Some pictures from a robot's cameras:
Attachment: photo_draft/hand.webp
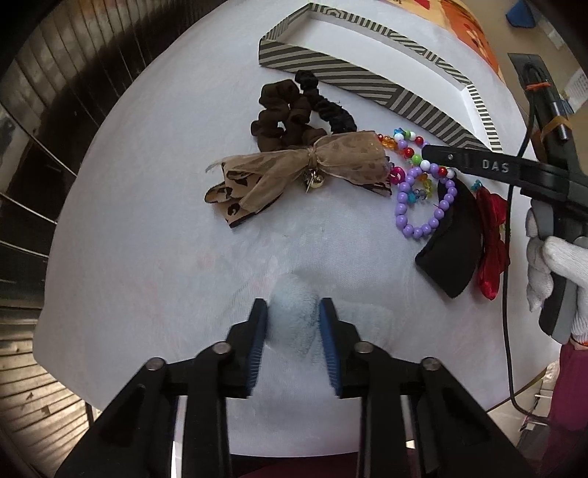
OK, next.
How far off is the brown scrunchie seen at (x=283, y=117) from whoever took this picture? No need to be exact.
about 14 cm
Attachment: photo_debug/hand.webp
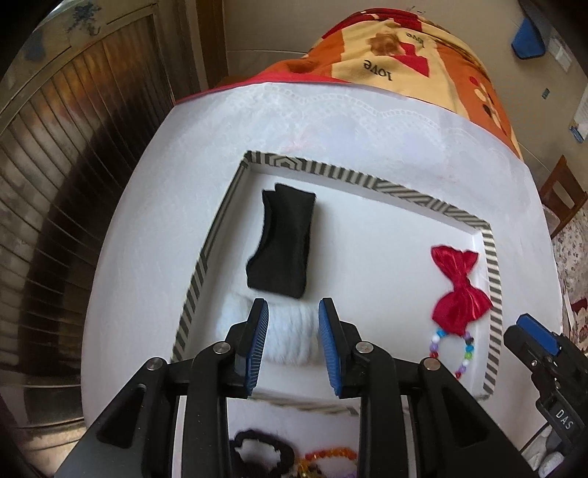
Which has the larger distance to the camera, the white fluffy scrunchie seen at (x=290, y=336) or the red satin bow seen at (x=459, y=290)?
the red satin bow
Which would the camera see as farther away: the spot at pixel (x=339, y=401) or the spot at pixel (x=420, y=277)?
the spot at pixel (x=420, y=277)
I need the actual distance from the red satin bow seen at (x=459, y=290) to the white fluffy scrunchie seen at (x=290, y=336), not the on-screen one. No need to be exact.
about 20 cm
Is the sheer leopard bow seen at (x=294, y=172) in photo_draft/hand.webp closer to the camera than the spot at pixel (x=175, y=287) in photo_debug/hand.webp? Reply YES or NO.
YES
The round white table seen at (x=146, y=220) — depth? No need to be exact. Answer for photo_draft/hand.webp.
about 14 cm
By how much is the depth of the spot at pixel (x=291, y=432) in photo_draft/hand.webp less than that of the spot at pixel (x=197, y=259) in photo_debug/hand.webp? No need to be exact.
5 cm
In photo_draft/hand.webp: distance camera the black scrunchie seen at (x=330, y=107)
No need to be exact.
about 14 cm
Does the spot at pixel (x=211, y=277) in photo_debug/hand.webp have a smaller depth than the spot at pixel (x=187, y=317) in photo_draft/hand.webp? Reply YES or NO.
NO
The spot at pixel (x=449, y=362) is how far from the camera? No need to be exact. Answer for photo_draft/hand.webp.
about 15 cm
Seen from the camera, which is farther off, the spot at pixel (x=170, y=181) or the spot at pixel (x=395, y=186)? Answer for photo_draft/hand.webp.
the spot at pixel (x=395, y=186)
